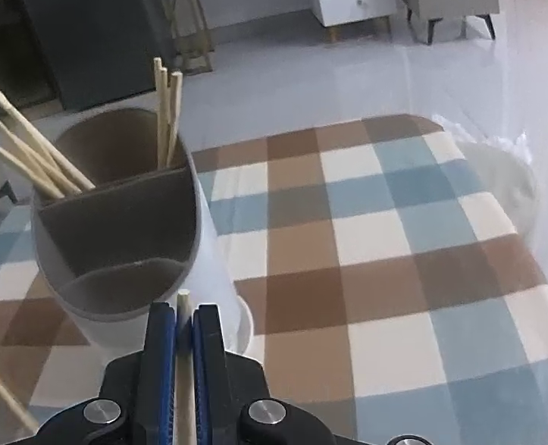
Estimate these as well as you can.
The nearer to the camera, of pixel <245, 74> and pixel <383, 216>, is pixel <383, 216>.
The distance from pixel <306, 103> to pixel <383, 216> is 113 centimeters.
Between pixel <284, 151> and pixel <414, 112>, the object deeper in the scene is pixel <414, 112>.
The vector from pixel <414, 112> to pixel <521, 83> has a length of 43 centimeters.
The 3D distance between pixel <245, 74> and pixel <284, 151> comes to 137 centimeters.
